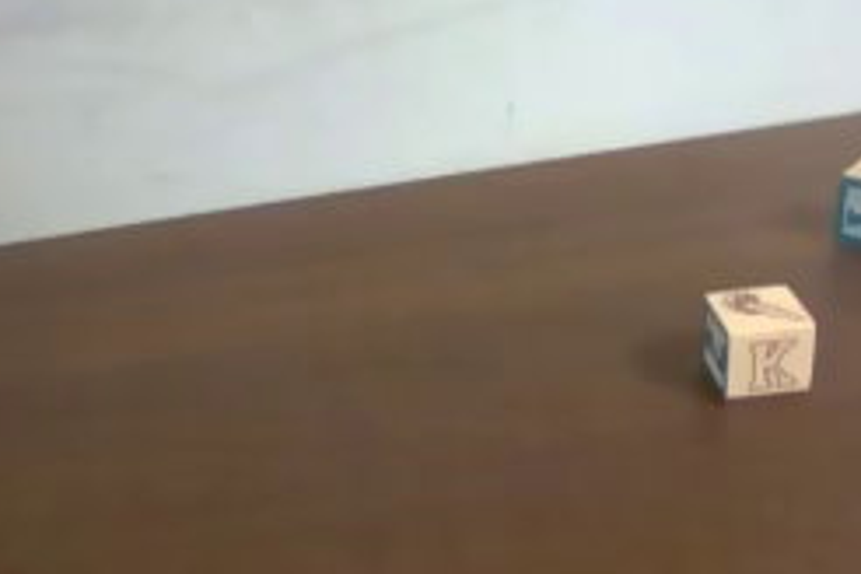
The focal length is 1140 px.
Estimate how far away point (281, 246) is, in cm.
58.0
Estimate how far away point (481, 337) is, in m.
0.479
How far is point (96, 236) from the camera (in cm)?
62.5
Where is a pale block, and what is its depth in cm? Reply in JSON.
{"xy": [757, 334], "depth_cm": 39.9}
